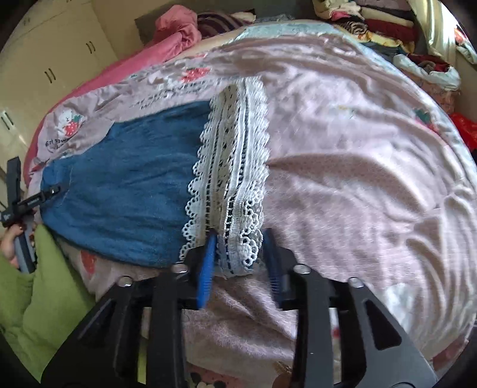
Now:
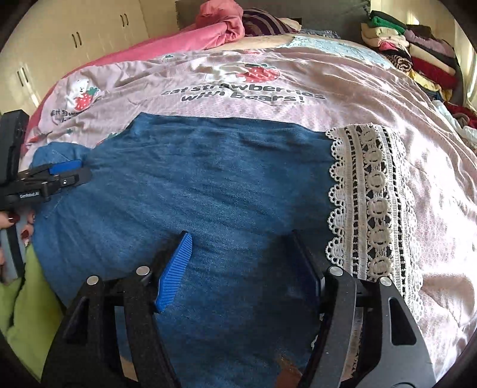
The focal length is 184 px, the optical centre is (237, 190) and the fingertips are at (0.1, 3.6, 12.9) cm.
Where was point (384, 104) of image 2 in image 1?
[284, 63]
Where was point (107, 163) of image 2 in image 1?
[88, 164]
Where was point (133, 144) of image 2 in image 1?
[108, 143]
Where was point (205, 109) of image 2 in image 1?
[153, 110]
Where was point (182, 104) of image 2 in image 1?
[141, 111]
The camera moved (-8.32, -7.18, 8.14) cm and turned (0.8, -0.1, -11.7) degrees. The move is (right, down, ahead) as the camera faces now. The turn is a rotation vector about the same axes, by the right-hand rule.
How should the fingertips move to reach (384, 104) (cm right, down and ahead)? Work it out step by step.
Same point in image 1: (284, 63)
Lens distortion: too large to triangulate
Estimated depth ≈ 17.4 cm
Right of the camera ≈ 20.6 cm
Down from the camera ≈ -12.1 cm
Offset = (right, down, depth) − fingertips = (20.6, -12.1, 17.4) − (0.1, 3.6, 12.9) = (20.5, -15.7, 4.5) cm
Between the fingers? no
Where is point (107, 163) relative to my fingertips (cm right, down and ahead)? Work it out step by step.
Same point in image 1: (88, 164)
Lens distortion: too large to triangulate
Estimated depth ≈ 16.6 cm
Right of the camera ≈ -14.5 cm
Down from the camera ≈ -3.0 cm
Offset = (right, down, depth) − fingertips = (-14.5, -3.0, 16.6) − (0.1, 3.6, 12.9) = (-14.6, -6.6, 3.7) cm
Between the fingers? no
